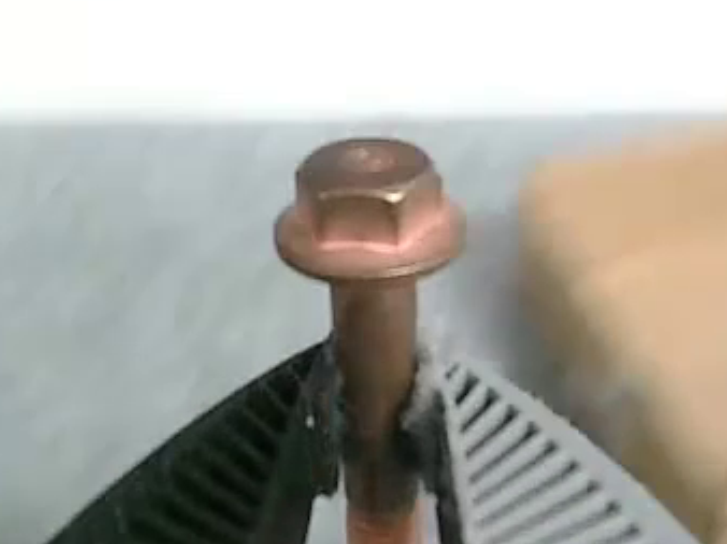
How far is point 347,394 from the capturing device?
0.118m

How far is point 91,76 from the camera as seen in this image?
48.2 cm

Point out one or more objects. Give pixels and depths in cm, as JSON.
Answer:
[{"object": "copper bolt", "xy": [371, 334], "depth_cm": 11.4}]

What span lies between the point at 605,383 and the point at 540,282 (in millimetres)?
78

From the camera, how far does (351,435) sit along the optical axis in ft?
0.388

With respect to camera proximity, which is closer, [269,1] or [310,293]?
[310,293]

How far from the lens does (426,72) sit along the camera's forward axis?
18.70 inches

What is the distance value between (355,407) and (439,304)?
11.05 inches

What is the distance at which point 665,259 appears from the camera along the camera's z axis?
1.337 feet

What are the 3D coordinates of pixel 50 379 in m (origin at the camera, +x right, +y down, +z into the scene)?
(-0.118, 0.040, 0.372)

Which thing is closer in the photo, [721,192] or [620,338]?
[620,338]

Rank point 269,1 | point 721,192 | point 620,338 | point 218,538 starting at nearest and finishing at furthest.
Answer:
point 218,538, point 620,338, point 721,192, point 269,1

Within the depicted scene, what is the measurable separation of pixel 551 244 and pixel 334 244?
10.40 inches

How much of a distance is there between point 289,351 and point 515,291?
0.097 meters

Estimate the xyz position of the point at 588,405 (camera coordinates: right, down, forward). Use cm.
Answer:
(7.3, 4.3, 31.7)

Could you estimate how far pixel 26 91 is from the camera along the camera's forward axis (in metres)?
0.489

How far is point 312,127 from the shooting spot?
49.6 cm

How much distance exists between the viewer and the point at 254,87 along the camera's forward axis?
482 millimetres
